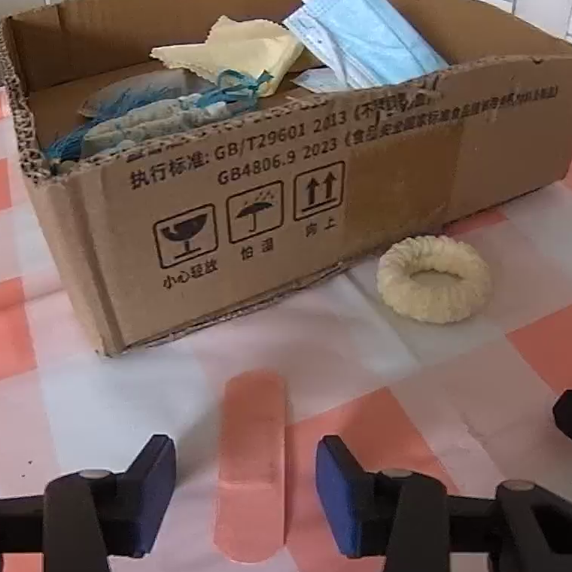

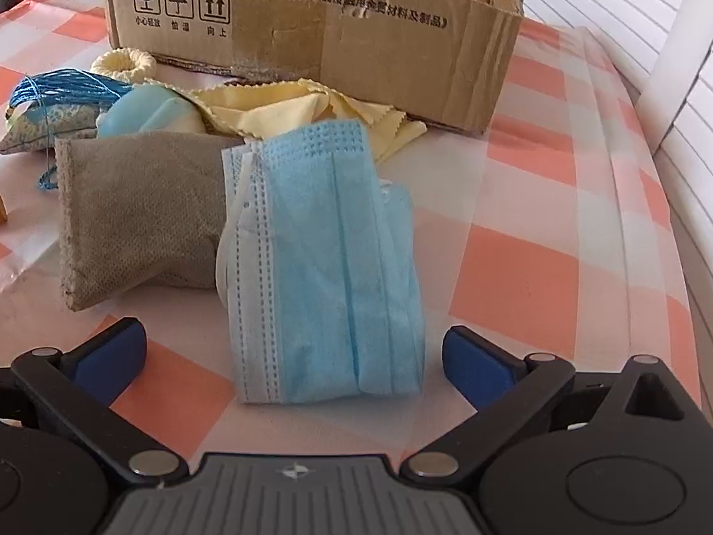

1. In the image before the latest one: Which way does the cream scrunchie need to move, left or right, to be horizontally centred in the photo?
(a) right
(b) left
b
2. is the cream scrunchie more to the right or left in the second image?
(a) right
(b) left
b
